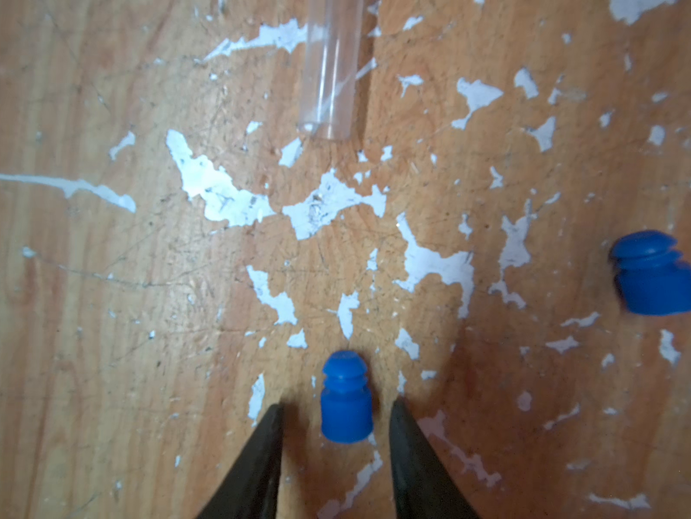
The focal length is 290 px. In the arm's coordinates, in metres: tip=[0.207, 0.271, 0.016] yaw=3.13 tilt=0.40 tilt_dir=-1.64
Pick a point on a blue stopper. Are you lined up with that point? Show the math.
Blue stopper: at (346, 399)
Going straight down, the gripper lands at: (339, 418)
Error right in the picture ≈ 0.002 m
Error up in the picture ≈ 0.012 m
Picture right, in the arm's axes = (cos(yaw), sin(yaw)) = (cos(3.13), sin(3.13)) = (-1.000, 0.012)
Picture up, in the arm's axes = (-sin(yaw), cos(yaw)) = (-0.012, -1.000)
Move = error right * picture right + error up * picture up = 0.002 * (-1.000, 0.012) + 0.012 * (-0.012, -1.000) = (-0.002, -0.012) m
New position = tip + move = (0.207, 0.271) + (-0.002, -0.012) = (0.205, 0.259) m
Length of the move = sqrt((-0.002)^2 + (-0.012)^2) = 0.012 m
Lined up (within 0.02 m)? 0.012 < 0.02, so yes
